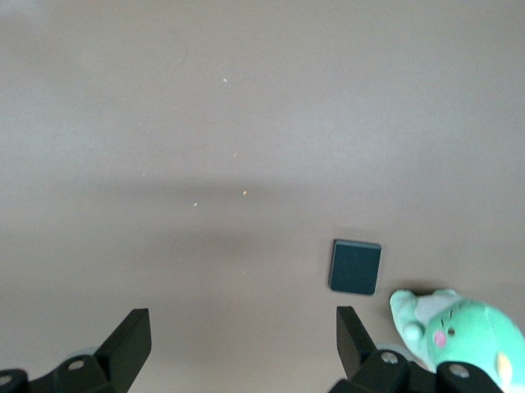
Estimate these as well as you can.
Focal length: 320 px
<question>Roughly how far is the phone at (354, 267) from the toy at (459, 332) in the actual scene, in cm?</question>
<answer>about 17.2 centimeters</answer>
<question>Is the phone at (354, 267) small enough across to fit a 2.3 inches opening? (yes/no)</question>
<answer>no</answer>
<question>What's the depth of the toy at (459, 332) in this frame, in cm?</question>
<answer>about 35.1 centimeters</answer>
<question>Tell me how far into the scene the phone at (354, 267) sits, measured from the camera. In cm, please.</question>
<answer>about 50.0 centimeters</answer>
